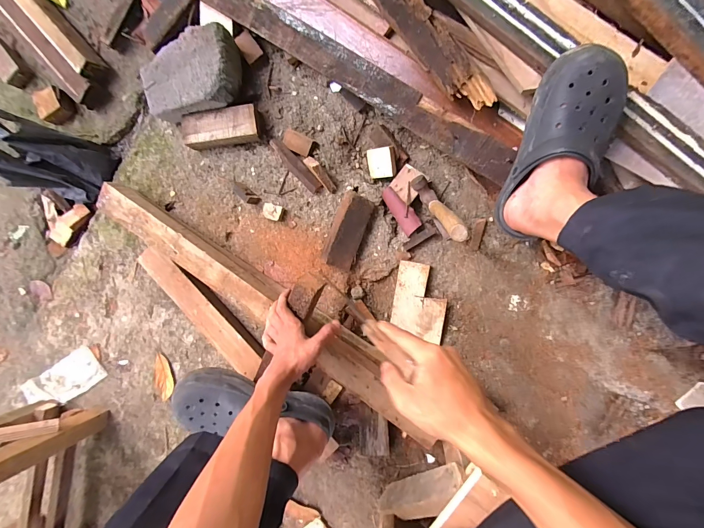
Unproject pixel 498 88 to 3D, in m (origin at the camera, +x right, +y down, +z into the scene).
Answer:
(0.259, -0.311, 0.601)

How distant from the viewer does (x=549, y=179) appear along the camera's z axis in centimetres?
46.5

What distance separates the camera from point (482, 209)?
2.136 ft

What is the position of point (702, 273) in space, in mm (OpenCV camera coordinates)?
(327, 8, 316)

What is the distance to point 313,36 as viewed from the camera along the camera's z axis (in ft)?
2.036

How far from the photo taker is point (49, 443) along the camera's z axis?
674 mm

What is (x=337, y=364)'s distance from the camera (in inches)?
24.52

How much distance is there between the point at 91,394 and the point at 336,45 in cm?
94.0

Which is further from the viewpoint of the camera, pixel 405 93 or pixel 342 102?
pixel 342 102

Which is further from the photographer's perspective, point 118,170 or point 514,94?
point 118,170

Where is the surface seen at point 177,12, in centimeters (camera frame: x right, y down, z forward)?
(-36.7, -52.7, 71.2)

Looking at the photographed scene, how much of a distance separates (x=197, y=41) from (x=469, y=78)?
1.652 feet

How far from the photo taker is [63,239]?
83.8 cm

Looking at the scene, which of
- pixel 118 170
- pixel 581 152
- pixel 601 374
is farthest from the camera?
pixel 118 170

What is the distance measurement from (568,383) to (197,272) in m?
0.739

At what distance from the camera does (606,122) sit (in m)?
0.460

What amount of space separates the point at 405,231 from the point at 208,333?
0.458m

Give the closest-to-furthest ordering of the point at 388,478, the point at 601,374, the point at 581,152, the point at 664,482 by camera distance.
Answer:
the point at 664,482 → the point at 581,152 → the point at 601,374 → the point at 388,478

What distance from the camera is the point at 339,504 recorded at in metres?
0.724

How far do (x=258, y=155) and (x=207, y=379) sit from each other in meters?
0.457

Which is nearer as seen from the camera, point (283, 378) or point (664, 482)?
point (664, 482)

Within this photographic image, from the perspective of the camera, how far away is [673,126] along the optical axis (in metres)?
0.487

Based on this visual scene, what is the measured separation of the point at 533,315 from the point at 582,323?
0.086 m
